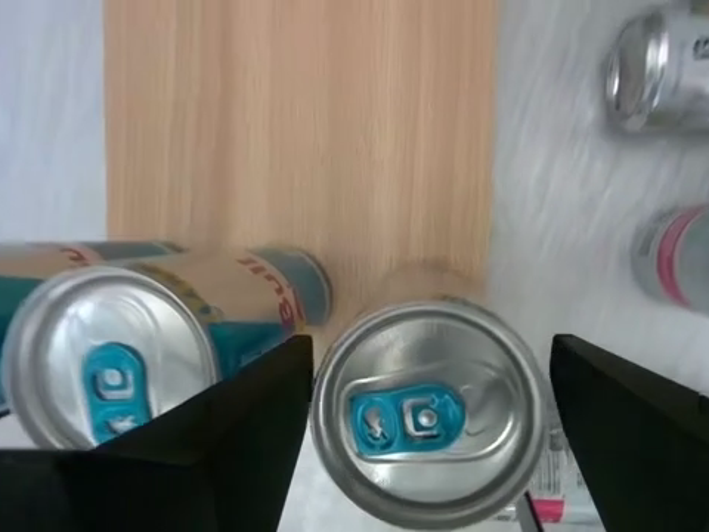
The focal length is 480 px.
point (x=435, y=436) depth from viewpoint - 0.100 m
farther from camera (point (x=359, y=407) vs point (x=185, y=231)) - point (x=185, y=231)
distance from camera to point (x=526, y=117) - 0.262 m
distance between point (x=359, y=407) and point (x=185, y=231) - 0.169 m
